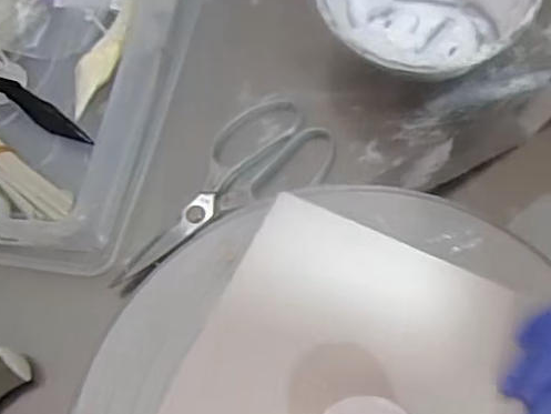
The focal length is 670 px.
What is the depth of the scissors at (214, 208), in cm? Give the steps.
Opposite edges: (111, 283), (335, 153)
Physical span across the view ≈ 19.9 cm
Span in the image = √((335 − 111)² + (283 − 153)²) = 259 px
Depth = focal length × physical span / span in the image = 670 × 19.9 / 259 = 51.5 cm
